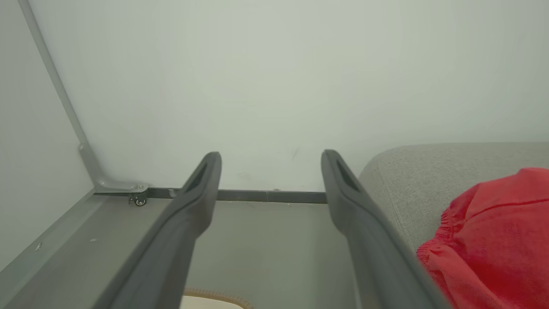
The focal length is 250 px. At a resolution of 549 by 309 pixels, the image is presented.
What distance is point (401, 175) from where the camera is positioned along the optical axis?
416mm

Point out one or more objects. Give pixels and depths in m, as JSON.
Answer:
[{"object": "grey seat", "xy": [405, 182], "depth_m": 0.399}]

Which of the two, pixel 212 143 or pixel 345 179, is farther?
pixel 212 143

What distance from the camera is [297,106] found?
2.424 feet

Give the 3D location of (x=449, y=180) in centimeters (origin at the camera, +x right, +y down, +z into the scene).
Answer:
(24.9, 3.8, 37.1)

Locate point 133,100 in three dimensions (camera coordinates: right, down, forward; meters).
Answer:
(-0.461, -0.176, 0.808)

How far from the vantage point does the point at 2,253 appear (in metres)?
0.591

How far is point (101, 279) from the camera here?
25.94 inches

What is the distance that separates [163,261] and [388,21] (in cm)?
69.2

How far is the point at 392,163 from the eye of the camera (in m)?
0.453

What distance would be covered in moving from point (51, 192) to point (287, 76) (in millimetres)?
825

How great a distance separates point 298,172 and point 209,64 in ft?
1.419

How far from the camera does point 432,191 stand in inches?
14.19

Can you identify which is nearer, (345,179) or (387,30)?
(345,179)

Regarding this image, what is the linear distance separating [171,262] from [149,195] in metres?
1.044

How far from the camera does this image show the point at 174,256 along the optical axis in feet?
0.223

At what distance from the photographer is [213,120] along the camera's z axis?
801 mm

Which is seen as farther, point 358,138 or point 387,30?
point 358,138
